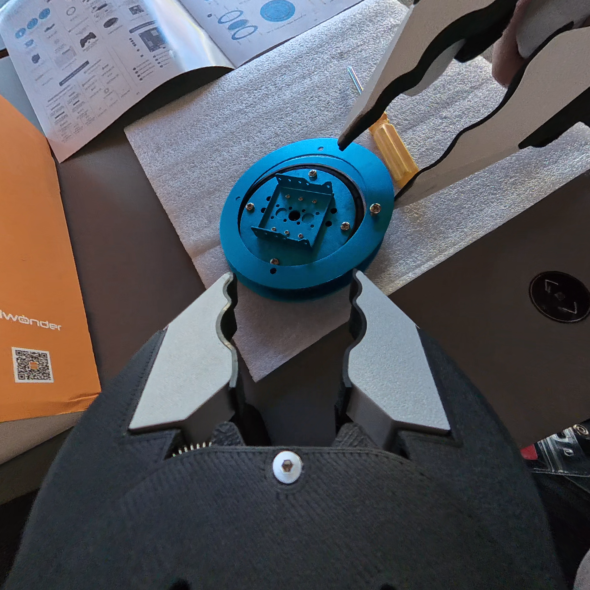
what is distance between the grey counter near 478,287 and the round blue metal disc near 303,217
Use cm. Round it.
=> It comes to 13 cm.
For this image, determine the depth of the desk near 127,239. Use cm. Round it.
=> Approximately 21 cm.
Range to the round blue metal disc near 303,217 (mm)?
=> Close to 168 mm.
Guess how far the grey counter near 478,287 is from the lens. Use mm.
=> Roughly 167 mm.
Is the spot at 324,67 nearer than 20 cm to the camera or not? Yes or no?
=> No
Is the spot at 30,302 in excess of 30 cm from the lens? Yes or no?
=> No
